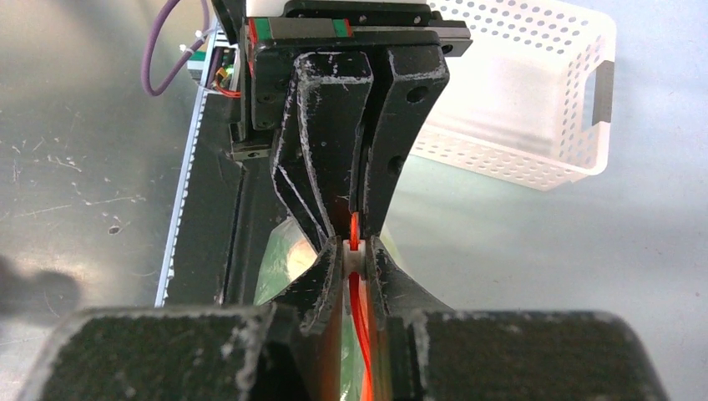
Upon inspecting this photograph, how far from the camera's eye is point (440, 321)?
0.034 metres

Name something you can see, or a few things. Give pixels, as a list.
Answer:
- red-orange zipper [361, 311]

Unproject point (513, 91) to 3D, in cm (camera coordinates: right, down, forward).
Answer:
(20.5, -14.5, 46.9)

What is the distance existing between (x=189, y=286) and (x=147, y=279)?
46 mm

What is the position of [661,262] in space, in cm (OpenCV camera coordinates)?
(35.5, 7.0, 41.3)

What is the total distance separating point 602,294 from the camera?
0.399 metres

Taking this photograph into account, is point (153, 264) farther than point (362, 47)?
Yes

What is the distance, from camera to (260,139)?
6.95 inches

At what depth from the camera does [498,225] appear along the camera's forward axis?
0.416 metres

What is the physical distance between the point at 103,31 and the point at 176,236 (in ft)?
0.989

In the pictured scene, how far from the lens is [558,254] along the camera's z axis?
410 mm

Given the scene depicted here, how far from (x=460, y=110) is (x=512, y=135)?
0.235ft

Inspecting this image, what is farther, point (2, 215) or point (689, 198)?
point (689, 198)

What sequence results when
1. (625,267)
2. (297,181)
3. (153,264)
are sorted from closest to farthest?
(297,181)
(153,264)
(625,267)

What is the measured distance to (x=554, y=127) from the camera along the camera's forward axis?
451mm

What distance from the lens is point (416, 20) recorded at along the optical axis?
12.1 cm

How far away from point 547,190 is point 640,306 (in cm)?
16.0

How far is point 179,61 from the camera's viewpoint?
0.451 meters
